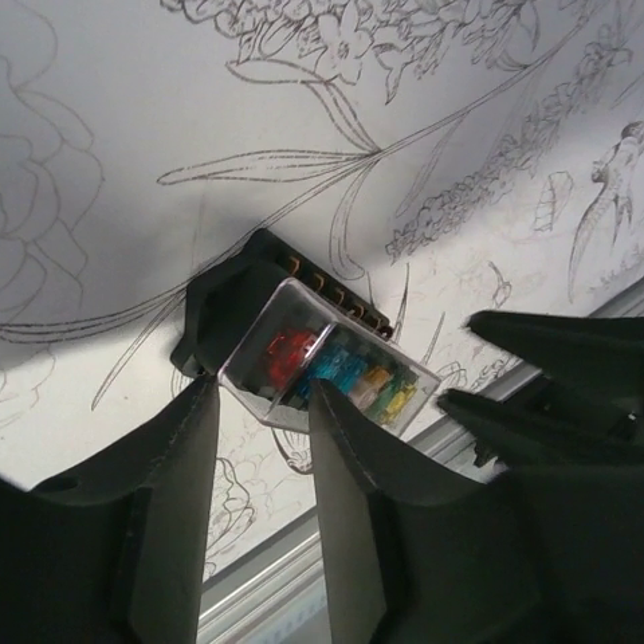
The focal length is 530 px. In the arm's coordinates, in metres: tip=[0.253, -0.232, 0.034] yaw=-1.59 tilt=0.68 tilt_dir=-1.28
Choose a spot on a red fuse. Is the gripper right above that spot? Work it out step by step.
Red fuse: pixel (286, 352)
Spot straight below the gripper: (245, 387)
Offset right in the picture ≈ 0.014 m
Offset up in the picture ≈ 0.007 m
Picture right, in the arm's axes = (cos(yaw), sin(yaw)) = (cos(-1.59), sin(-1.59)) = (-0.019, -1.000)
Picture up, in the arm's axes = (-sin(yaw), cos(yaw)) = (1.000, -0.019)
Move = offset right × picture right + offset up × picture up = 0.014 × (-0.019, -1.000) + 0.007 × (1.000, -0.019) = (0.007, -0.014) m
Goal = tip + move = (0.253, -0.232) + (0.007, -0.014) = (0.260, -0.246) m
Length of the move = √(0.007² + (-0.014)²) = 0.016 m
Lined up (within 0.02 m)? 0.016 < 0.02, so yes
